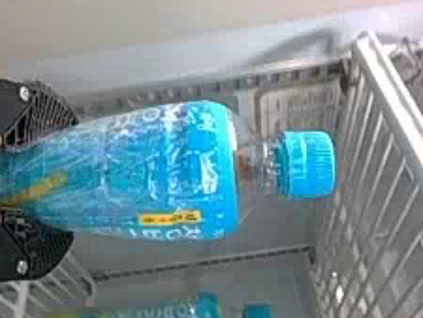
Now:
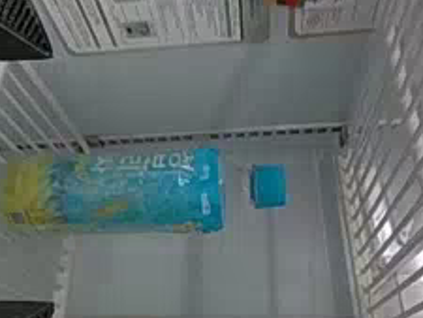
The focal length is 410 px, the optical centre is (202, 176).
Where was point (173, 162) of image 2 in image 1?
[181, 313]
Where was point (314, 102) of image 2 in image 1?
[285, 233]
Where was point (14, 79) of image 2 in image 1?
hidden
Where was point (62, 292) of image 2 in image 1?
out of view
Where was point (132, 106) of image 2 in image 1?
[134, 249]
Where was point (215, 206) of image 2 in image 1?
out of view
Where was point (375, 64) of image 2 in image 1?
[327, 212]
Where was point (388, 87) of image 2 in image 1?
[339, 235]
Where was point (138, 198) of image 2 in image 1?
out of view
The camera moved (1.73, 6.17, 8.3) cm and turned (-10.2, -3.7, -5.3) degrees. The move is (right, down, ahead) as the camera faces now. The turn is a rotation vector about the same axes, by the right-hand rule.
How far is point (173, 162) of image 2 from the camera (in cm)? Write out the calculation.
Same point in image 1: (181, 313)
Lens distortion: small
Corrected for the turn = (181, 313) rotated by (10.2, 3.7, 5.3) degrees = (199, 234)
Disparity in y = 234 - 162 = 72 px
Pixels from centre = 234 - 176 = 58 px
Depth = (focal length · move down - pixels from centre · move ahead) / disparity = (410 · 6.17 - 58 · 8.3) / 72 = (2529.7 - 481.4) / 72 = 2048.3 / 72 = 28.4 cm
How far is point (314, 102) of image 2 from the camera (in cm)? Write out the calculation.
Same point in image 1: (285, 233)
Lens distortion: small
Corrected for the turn = (285, 233) rotated by (10.2, 3.7, 5.3) degrees = (310, 169)
Disparity in y = 169 - 102 = 67 px
Pixels from centre = 169 - 176 = -7 px
Depth = (focal length · move down - pixels from centre · move ahead) / disparity = (410 · 6.17 - (-7) · 8.3) / 67 = (2529.7 - (-58.1)) / 67 = 2587.8 / 67 = 38.6 cm
